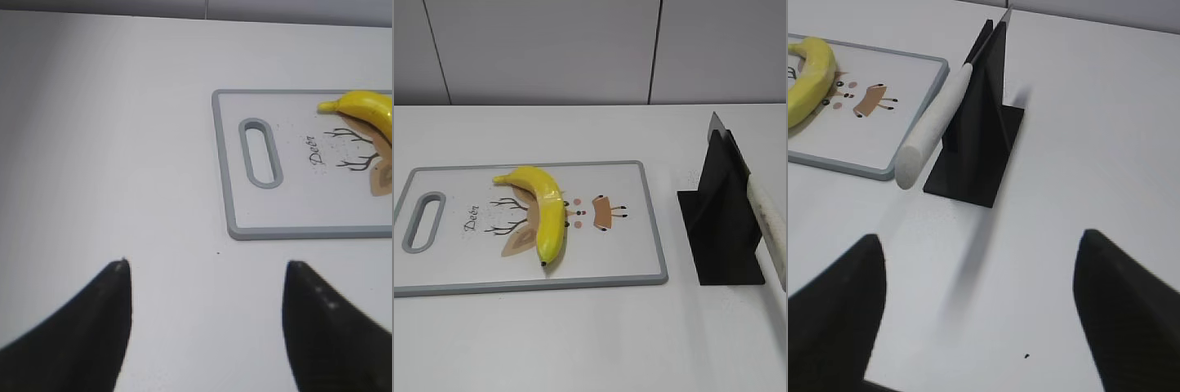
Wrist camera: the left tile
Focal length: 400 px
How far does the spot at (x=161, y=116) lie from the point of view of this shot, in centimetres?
About 50.0cm
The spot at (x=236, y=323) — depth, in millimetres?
About 345mm
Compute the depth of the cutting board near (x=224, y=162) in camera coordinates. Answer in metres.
About 0.452m
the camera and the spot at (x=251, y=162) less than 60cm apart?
Yep
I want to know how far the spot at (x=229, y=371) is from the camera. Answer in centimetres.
About 32.1cm
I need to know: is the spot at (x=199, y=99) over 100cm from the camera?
Nope
